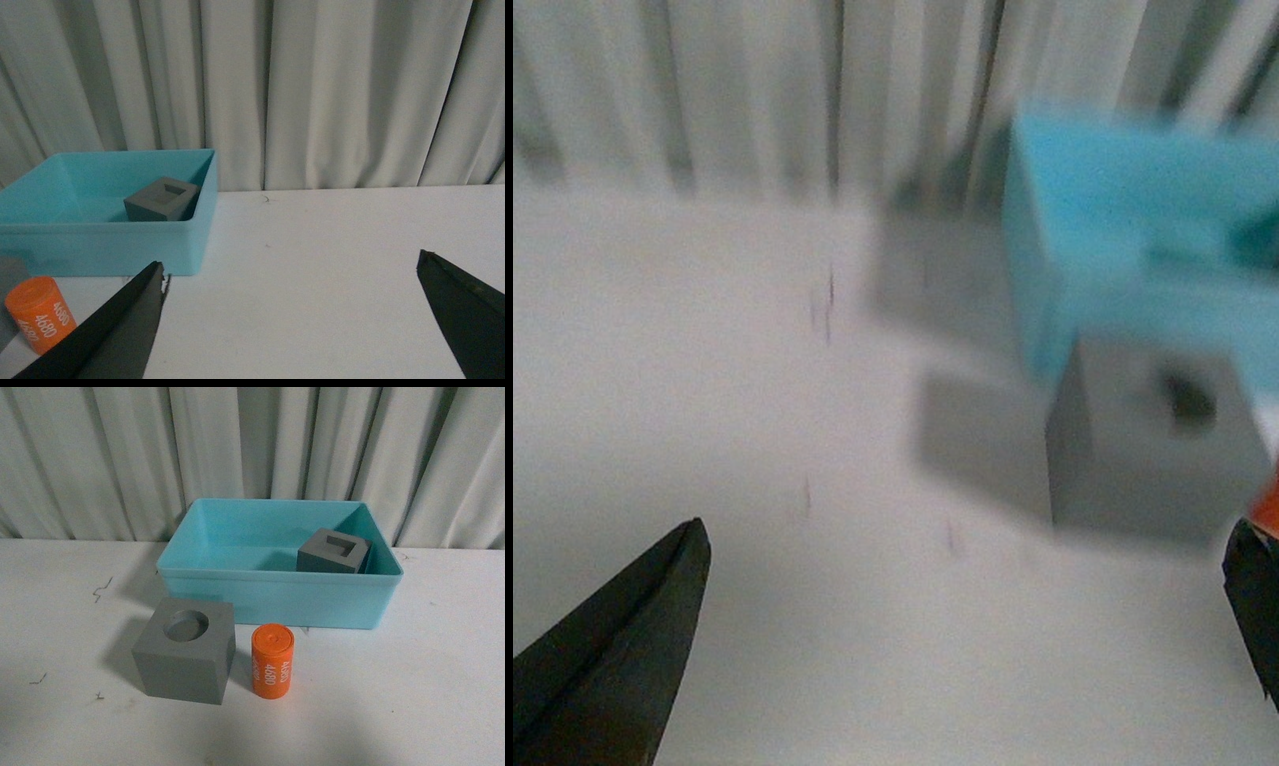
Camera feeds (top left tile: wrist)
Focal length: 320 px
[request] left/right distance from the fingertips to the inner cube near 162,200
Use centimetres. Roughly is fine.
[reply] About 15 cm to the left, I think.
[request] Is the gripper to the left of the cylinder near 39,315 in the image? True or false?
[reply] false
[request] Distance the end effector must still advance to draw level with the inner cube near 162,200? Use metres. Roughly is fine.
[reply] Roughly 0.34 m.
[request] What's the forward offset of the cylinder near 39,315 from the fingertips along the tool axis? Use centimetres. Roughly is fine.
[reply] About 14 cm, forward only.
